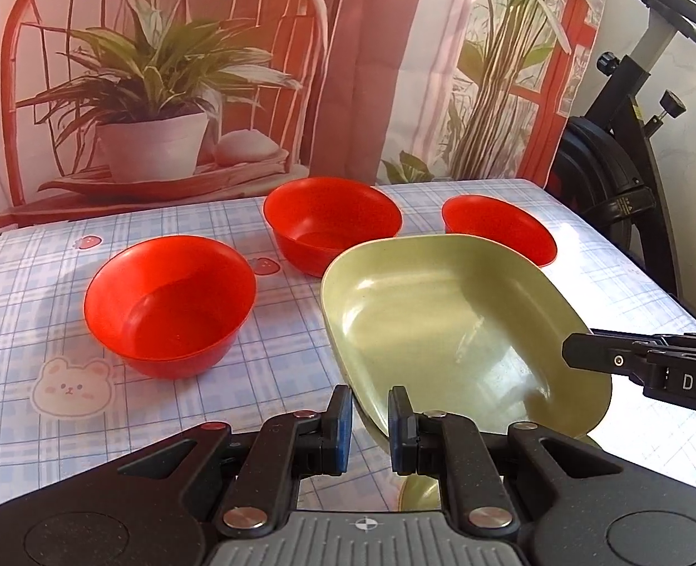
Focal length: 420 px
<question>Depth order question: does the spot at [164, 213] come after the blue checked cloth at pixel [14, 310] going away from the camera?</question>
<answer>yes</answer>
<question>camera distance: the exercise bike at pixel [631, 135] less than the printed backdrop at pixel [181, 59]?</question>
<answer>no</answer>
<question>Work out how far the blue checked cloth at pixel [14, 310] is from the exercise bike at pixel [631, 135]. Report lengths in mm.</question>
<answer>approximately 1028 millimetres</answer>
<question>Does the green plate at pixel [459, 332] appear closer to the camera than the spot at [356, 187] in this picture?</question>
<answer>yes</answer>
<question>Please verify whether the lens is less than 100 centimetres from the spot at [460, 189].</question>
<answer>yes</answer>
